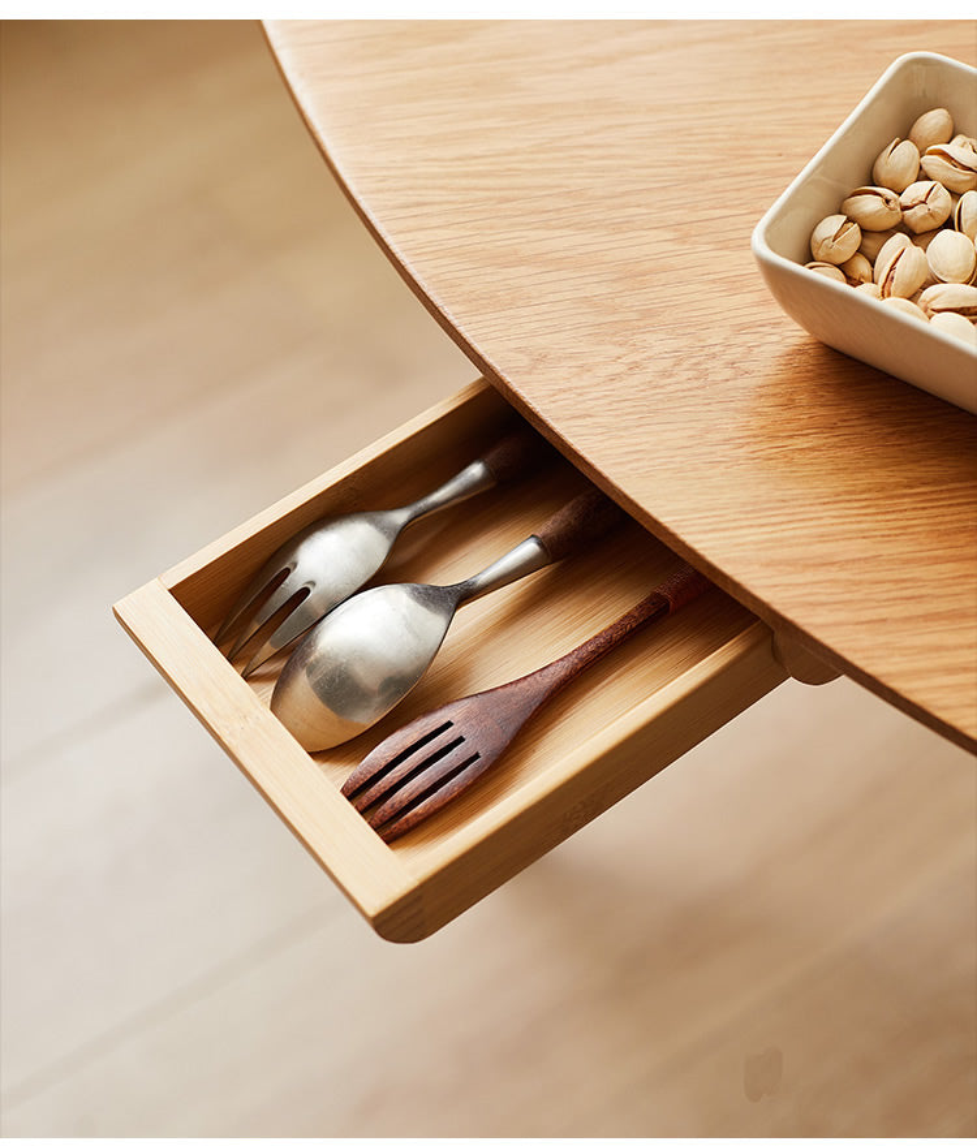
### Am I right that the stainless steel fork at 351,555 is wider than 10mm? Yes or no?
Yes.

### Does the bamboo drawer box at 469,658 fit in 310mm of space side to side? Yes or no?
Yes.

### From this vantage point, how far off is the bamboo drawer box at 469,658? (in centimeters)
71.5cm.

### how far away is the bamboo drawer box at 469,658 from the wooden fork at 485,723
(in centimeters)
4.5cm.

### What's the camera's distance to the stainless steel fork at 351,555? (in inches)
28.1in.

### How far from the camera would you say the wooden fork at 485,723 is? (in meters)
0.675m.

